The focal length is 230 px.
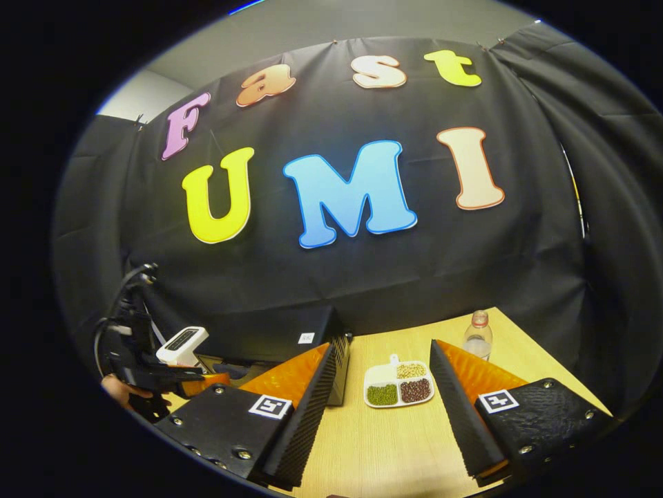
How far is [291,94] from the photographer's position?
1.785 ft

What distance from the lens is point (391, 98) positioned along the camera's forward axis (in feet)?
1.658

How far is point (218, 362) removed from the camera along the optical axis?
15.06 inches

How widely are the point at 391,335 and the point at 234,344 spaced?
46.2cm

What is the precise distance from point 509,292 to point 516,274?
0.251 feet

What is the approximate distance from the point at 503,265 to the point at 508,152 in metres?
0.419

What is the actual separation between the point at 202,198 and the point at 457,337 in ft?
3.057

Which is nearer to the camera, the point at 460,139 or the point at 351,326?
the point at 460,139

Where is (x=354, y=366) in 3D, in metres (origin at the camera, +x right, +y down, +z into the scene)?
(0.048, 0.360, 0.521)

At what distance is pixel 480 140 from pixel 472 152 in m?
0.064

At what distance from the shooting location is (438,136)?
1.641 feet

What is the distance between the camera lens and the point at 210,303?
2.330ft

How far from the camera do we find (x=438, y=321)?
2.018ft

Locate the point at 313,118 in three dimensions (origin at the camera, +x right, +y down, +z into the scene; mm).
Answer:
(-73, -431, 549)

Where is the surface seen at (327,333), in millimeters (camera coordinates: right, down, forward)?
(-14, 202, 441)

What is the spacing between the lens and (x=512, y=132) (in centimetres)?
43.9

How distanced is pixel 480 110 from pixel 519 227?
464 mm

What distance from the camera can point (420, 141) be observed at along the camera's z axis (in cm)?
51.6

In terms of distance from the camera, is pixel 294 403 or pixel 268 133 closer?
pixel 294 403

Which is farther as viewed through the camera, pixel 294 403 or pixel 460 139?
pixel 460 139

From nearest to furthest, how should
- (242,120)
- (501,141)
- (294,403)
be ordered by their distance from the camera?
(294,403) < (501,141) < (242,120)

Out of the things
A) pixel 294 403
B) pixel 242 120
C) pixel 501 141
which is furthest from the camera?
pixel 242 120

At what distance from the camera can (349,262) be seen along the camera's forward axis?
0.610 meters
